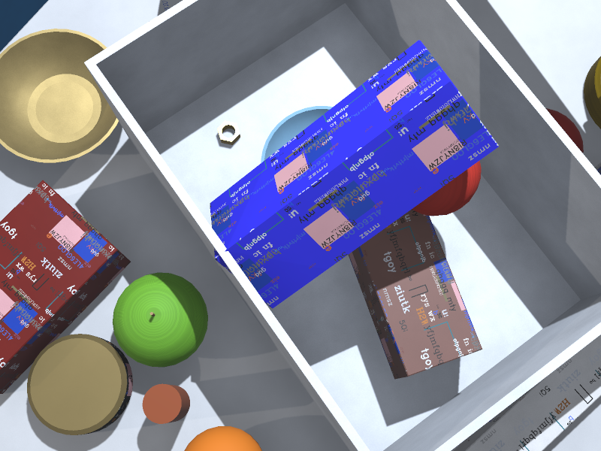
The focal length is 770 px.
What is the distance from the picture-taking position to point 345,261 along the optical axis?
0.718 m

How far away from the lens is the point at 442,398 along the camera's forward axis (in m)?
0.692

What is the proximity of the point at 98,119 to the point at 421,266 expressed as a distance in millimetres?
339

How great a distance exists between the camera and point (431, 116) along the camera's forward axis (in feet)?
1.679

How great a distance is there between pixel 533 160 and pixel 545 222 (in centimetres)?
7.5

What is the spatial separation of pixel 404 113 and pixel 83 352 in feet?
1.144

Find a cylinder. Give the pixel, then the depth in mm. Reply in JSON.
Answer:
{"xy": [166, 404], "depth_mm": 631}

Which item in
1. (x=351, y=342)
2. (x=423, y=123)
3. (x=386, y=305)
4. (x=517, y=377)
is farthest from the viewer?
(x=351, y=342)

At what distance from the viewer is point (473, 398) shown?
60.9cm

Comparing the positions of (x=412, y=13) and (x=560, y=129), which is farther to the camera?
(x=412, y=13)

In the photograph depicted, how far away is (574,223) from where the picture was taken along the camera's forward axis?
633 mm

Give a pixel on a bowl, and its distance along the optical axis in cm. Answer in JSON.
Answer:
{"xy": [52, 97], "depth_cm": 74.6}

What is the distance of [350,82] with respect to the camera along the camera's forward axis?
75.7 cm

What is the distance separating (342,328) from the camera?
2.309 ft

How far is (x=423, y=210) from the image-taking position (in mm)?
613

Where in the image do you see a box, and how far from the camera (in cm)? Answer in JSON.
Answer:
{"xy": [413, 297], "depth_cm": 63.1}

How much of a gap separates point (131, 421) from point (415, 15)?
16.95 inches

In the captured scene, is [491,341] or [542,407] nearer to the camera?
[542,407]

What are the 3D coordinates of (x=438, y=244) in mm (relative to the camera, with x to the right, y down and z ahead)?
(114, 16, 641)

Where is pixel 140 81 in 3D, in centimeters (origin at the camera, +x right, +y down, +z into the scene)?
(-13.3, -12.0, 64.5)
